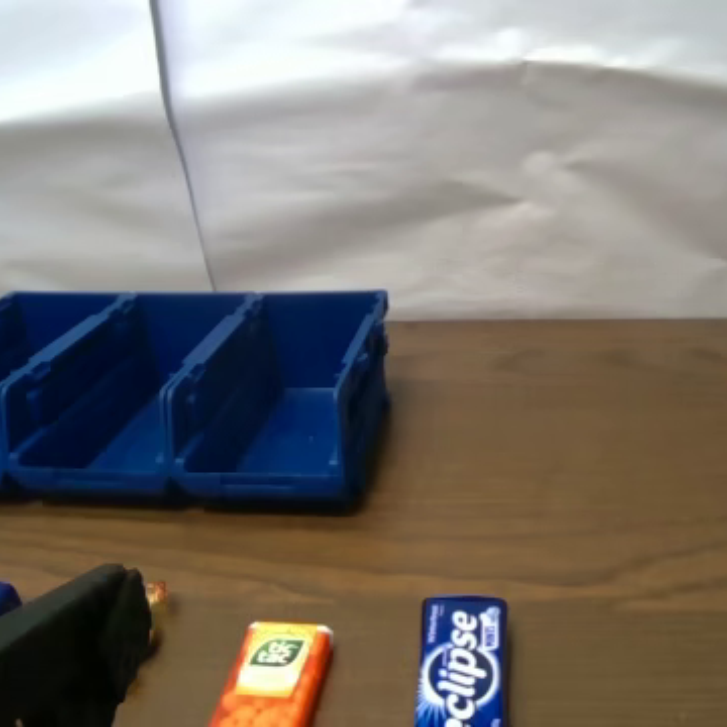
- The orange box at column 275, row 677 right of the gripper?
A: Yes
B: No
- B: No
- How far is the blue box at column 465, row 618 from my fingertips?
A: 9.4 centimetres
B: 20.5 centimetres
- B: 20.5 centimetres
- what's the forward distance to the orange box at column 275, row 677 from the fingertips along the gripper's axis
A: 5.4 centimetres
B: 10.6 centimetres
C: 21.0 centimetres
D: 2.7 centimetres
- B: 10.6 centimetres
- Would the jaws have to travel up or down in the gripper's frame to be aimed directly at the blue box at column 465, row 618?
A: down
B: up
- A: down
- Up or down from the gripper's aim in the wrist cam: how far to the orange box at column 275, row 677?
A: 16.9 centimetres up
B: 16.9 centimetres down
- B: 16.9 centimetres down
